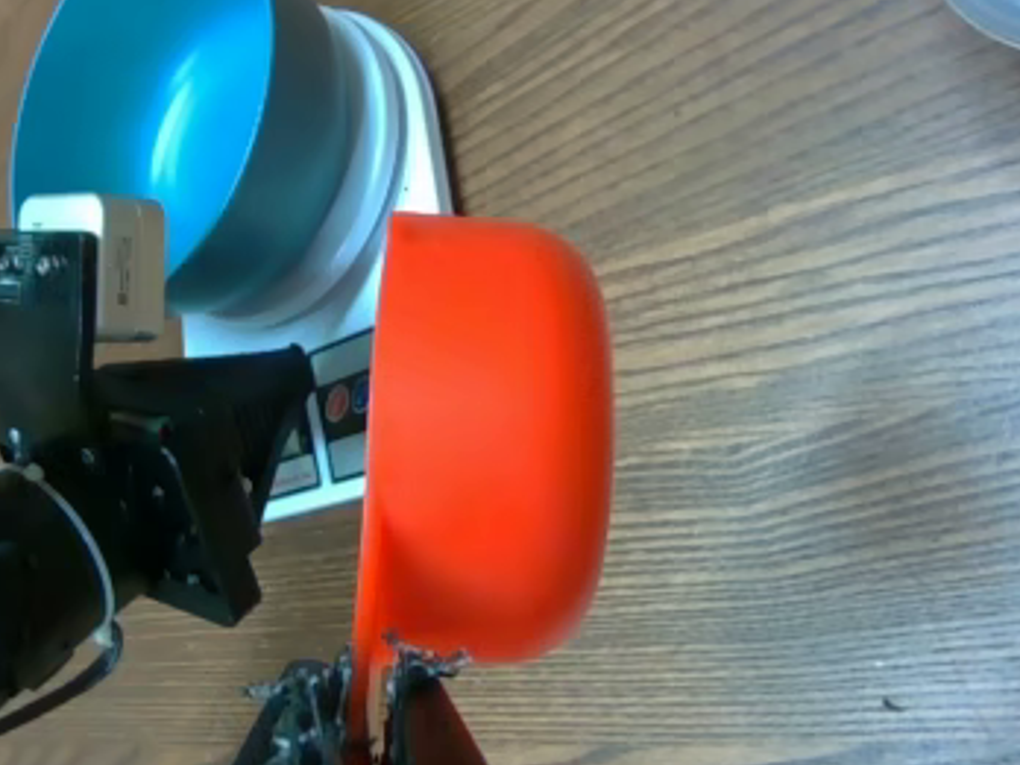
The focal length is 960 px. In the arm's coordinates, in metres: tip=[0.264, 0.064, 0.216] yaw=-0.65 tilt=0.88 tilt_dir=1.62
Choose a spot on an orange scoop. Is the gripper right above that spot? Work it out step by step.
Orange scoop: pixel (479, 441)
Spot straight below the gripper: (875, 617)
Offset right in the picture ≈ 0.010 m, after correcting for the viewing angle (in raw pixels, the point is left of the landing spot)
Offset up in the picture ≈ 0.026 m
Picture right, in the arm's axes = (cos(yaw), sin(yaw)) = (cos(-0.65), sin(-0.65)) = (0.796, -0.605)
Picture up, in the arm's axes = (-sin(yaw), cos(yaw)) = (0.605, 0.796)
Move = offset right × picture right + offset up × picture up = 0.010 × (0.796, -0.605) + 0.026 × (0.605, 0.796) = (0.024, 0.015) m
New position = tip + move = (0.264, 0.064) + (0.024, 0.015) = (0.288, 0.079) m
Length of the move = √(0.024² + 0.015²) = 0.028 m
Lined up (within 0.02 m)? 0.028 ≥ 0.02, so no
